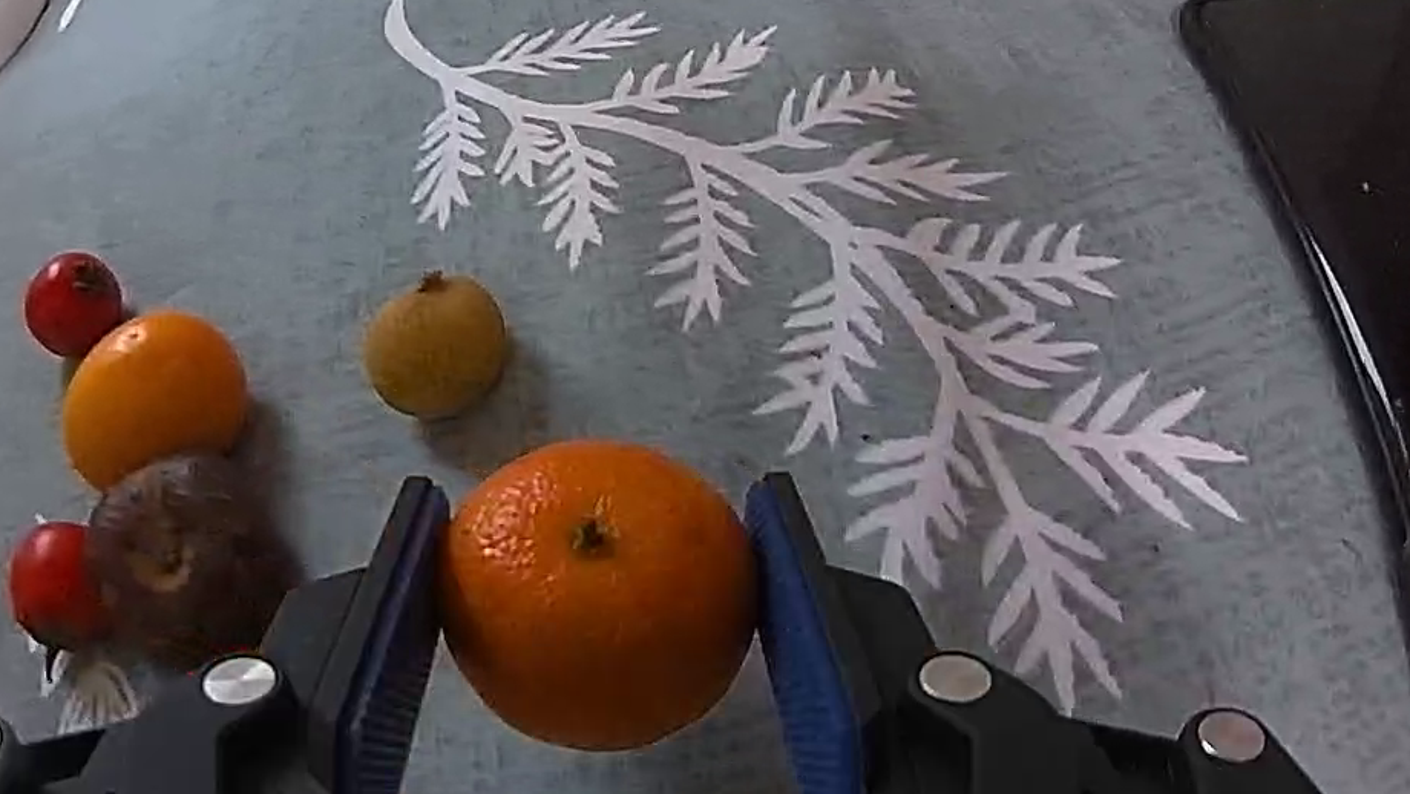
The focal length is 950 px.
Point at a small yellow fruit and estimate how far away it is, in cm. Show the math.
Location: (439, 345)
Edges: (376, 390), (498, 307)
Size in the image = sqrt((498 - 376)**2 + (390 - 307)**2) = 148 px
Physical size ~ 2.9 cm
Depth = focal length * physical size / size in the image = 950 * 2.9 / 148 = 18.6 cm
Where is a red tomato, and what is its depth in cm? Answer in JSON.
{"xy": [72, 304], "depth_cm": 23.0}
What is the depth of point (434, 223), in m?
0.228
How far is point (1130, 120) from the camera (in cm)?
18.2
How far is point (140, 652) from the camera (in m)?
0.169
